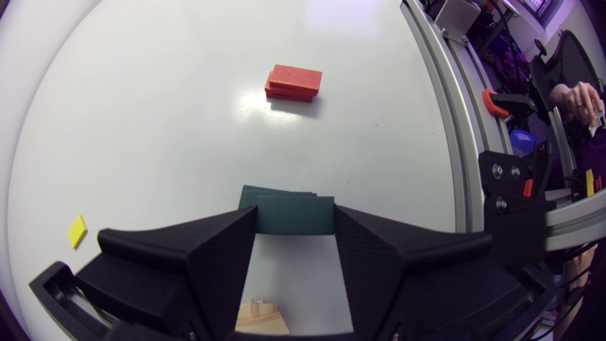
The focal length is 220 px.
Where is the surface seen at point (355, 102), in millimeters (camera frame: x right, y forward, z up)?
(58, 193, 49)

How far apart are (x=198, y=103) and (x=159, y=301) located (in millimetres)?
185

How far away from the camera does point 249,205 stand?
0.148 m

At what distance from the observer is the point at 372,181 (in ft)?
0.550

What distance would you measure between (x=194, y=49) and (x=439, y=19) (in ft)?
1.010

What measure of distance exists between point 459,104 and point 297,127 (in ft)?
0.534

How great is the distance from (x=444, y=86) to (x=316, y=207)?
0.635 ft

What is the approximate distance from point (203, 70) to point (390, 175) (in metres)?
0.211

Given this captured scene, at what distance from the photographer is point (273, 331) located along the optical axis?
0.111 metres

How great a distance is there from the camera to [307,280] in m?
0.141

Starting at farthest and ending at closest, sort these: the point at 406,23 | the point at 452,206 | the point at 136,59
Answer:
the point at 406,23
the point at 136,59
the point at 452,206

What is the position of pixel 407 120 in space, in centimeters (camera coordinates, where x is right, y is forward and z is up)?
(11.1, 18.8, 3.4)

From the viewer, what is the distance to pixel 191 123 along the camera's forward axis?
182 mm

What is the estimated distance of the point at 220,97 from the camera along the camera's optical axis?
192mm

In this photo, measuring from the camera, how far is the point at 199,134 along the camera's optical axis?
0.584 feet

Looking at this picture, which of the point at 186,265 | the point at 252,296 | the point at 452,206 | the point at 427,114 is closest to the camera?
the point at 186,265

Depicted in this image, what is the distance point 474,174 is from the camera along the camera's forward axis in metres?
0.138

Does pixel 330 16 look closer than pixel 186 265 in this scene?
No

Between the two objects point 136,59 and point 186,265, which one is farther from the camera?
point 136,59

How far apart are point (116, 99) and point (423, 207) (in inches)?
13.90

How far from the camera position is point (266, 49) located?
214mm

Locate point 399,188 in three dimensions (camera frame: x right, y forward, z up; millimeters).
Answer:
(90, 166, -28)

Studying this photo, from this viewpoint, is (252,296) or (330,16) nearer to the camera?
(252,296)
